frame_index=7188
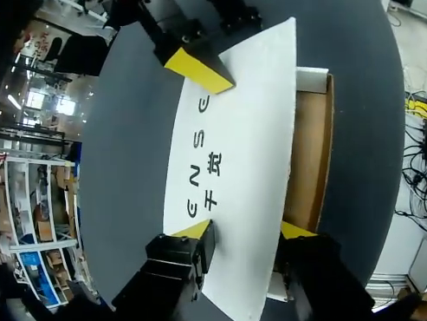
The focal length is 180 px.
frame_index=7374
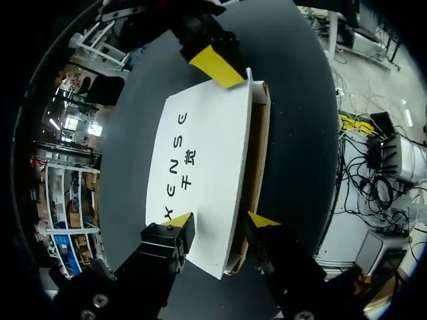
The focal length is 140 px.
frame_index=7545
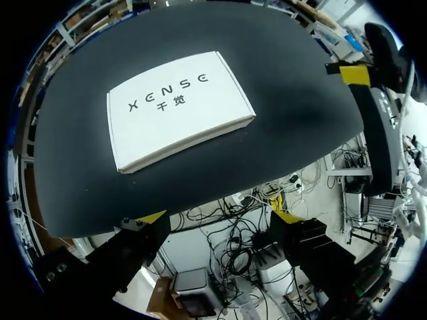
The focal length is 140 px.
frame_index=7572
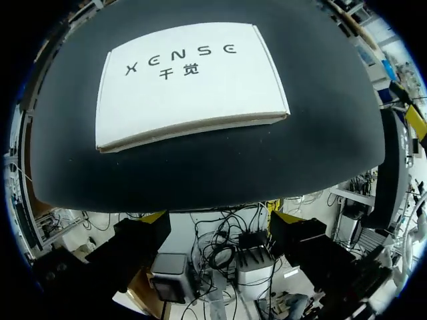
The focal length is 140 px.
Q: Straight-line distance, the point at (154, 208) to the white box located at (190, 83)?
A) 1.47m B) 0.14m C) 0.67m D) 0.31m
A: B)
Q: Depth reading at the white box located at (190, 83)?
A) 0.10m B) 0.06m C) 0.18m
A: A)
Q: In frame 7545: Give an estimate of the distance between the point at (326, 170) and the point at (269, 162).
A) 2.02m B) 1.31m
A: B)
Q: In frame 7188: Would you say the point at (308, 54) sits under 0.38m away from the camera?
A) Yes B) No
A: A)
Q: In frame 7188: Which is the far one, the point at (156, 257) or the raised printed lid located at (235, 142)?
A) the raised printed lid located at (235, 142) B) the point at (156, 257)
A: A)
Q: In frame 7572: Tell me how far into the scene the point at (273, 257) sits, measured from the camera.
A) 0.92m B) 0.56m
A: A)
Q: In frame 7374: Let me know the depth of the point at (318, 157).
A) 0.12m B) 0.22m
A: A)
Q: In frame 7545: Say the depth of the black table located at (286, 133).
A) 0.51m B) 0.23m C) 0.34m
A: B)
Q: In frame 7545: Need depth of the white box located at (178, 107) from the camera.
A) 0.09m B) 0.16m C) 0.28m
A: B)
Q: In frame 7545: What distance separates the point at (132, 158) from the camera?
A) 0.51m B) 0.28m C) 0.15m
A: C)
